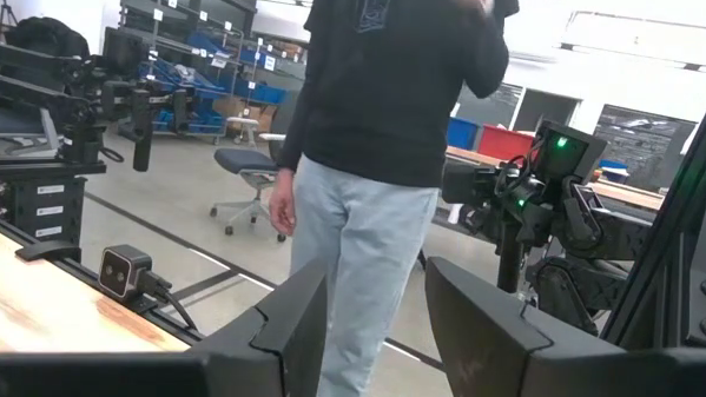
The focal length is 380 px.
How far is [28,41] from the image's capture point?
7.394ft

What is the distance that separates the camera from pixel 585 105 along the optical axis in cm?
418.2

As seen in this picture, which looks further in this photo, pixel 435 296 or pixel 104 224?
pixel 104 224

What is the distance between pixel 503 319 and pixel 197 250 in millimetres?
2565

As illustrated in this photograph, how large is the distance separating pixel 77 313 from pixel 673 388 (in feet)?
1.51

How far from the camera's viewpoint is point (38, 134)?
2125 mm

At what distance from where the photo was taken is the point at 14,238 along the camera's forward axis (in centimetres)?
46.9

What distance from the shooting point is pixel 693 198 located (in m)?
0.20

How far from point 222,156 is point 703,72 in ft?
15.30

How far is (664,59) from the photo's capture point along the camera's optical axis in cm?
393.5

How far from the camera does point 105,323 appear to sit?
367 millimetres

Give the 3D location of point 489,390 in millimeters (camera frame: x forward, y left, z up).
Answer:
(70, -25, -36)

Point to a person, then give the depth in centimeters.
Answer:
(374, 131), 82.5 centimeters

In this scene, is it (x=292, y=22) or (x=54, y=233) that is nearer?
(x=54, y=233)

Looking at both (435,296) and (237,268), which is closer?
(435,296)

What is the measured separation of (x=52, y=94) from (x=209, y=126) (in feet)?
17.05

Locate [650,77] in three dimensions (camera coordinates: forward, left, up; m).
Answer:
(3.990, -3.076, 1.258)

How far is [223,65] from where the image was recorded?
17.489ft
